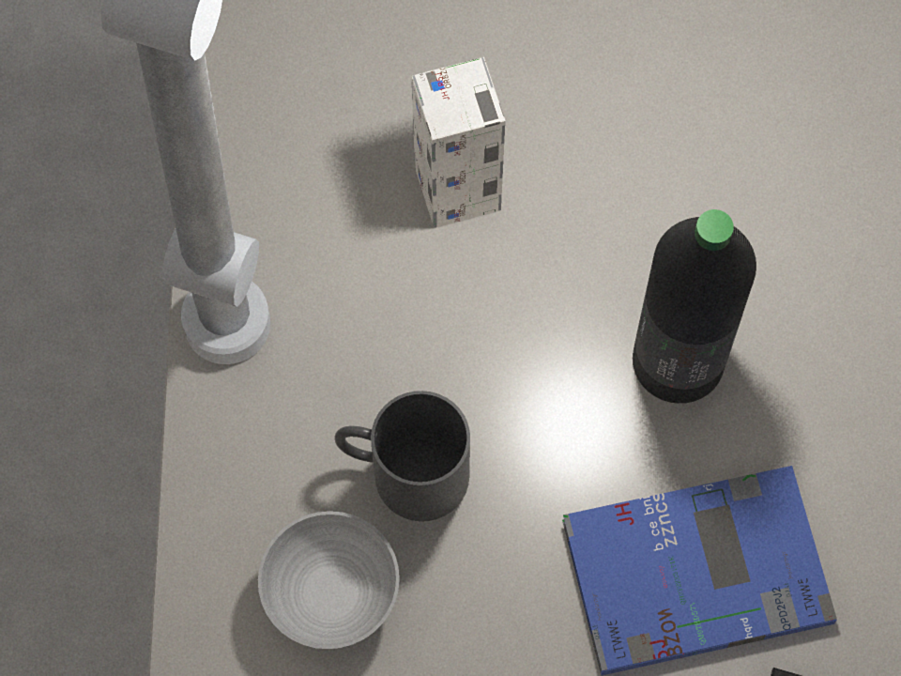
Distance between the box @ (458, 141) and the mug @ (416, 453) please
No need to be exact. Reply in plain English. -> I get 0.3 m.
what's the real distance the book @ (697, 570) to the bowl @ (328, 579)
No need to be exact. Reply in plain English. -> Best guess: 0.3 m.
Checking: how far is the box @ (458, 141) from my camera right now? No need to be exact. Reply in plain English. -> Roughly 2.0 m.
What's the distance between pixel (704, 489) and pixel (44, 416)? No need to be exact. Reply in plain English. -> I get 1.3 m.
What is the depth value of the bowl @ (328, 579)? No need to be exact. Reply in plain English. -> It's 2.0 m away.
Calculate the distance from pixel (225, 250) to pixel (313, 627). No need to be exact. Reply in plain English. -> I get 0.4 m.
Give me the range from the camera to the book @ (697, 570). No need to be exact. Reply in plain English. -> 2.0 m from the camera.
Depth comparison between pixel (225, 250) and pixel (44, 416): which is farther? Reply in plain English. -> Pixel (44, 416), I'd say.
